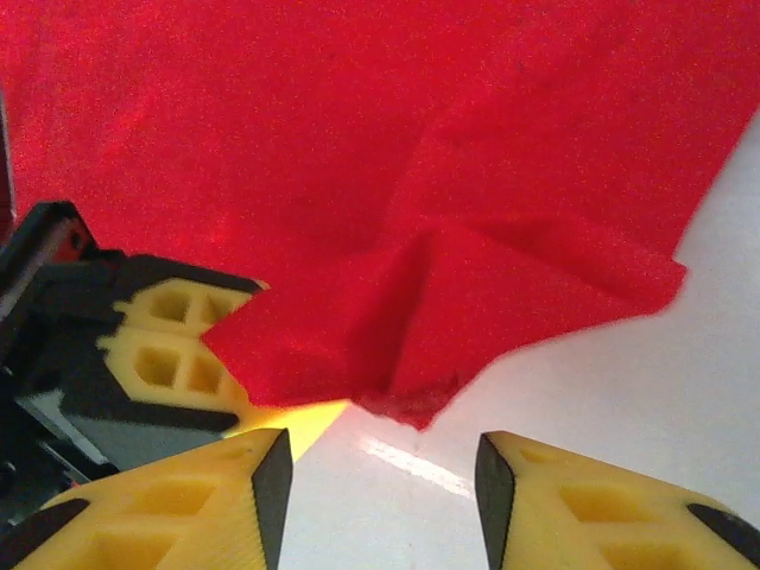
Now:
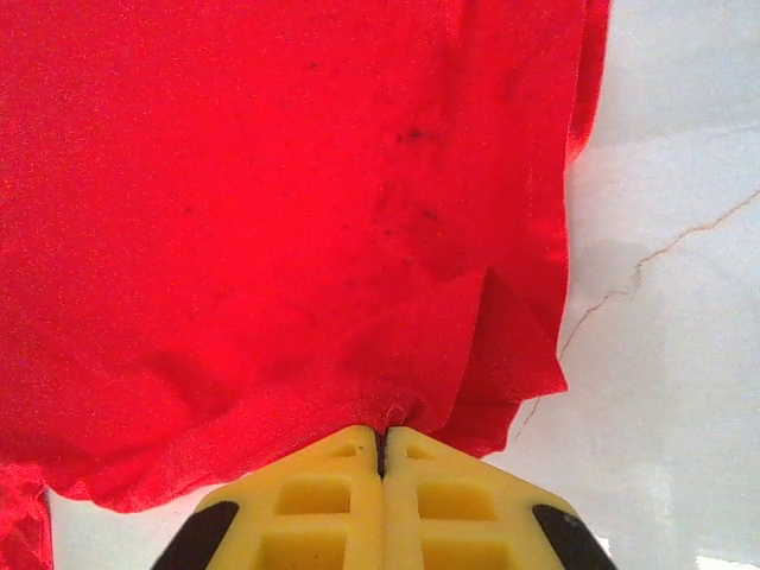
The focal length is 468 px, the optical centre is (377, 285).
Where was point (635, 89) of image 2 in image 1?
out of view
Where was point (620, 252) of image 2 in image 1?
out of view
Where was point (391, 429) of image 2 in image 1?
on the gripper
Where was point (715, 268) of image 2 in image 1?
out of view
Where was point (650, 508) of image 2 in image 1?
out of view
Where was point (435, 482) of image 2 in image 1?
on the gripper
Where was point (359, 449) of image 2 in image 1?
on the gripper
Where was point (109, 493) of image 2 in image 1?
hidden
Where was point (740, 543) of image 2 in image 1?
out of view
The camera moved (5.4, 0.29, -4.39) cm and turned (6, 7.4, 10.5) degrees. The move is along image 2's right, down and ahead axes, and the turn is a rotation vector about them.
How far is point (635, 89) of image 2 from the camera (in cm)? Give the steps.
Same point in image 1: out of view, so can't triangulate
Depth ≈ 17.6 cm
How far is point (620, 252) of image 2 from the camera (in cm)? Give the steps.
Same point in image 1: out of view, so can't triangulate
Depth ≈ 18.0 cm
